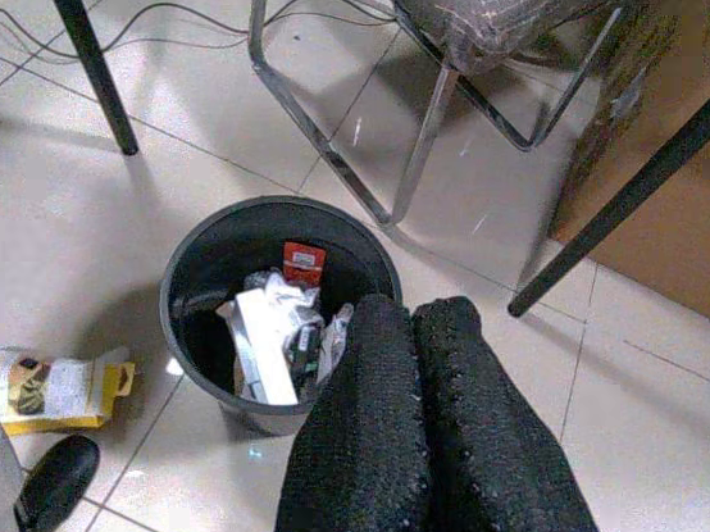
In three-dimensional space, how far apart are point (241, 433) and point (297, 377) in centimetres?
around 15.2 centimetres
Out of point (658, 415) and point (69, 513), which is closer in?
point (69, 513)
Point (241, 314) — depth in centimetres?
around 57.9 centimetres
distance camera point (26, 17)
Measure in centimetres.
around 96.7 centimetres
